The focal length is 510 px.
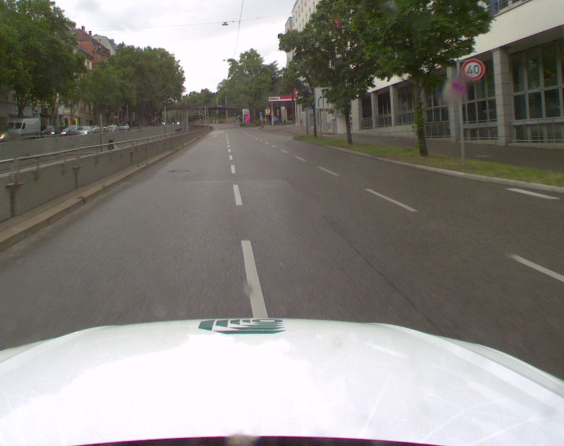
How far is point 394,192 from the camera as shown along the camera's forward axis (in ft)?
37.7

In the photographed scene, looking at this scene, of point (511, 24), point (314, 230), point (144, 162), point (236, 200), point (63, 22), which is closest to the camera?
point (314, 230)

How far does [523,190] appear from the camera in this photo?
11517mm

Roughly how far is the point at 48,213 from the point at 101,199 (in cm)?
250

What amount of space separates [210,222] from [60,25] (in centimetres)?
6481

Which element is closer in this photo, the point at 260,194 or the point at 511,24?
the point at 260,194

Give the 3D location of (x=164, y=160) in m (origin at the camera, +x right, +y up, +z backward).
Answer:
(-5.18, 2.69, -21.94)

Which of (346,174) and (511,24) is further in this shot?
(511,24)

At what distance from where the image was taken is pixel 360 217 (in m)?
8.60

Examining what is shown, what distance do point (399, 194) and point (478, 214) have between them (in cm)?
243

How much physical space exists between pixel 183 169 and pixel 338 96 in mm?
16036

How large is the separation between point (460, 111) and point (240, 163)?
14.6 metres

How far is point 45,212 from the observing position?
8201 mm

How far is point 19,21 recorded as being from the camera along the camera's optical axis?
174ft

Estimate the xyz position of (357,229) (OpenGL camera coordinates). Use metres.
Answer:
(1.04, -0.05, -7.67)

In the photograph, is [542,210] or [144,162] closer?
[542,210]

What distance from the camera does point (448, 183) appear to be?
504 inches

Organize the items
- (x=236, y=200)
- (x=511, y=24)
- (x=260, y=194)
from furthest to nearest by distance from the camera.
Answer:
(x=511, y=24) > (x=260, y=194) > (x=236, y=200)

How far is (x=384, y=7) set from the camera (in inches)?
688

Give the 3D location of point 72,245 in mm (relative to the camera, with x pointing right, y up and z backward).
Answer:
(-2714, -280, -6570)

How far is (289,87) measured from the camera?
41087 millimetres

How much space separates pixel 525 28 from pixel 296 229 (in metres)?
18.5

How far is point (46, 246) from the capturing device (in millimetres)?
6465
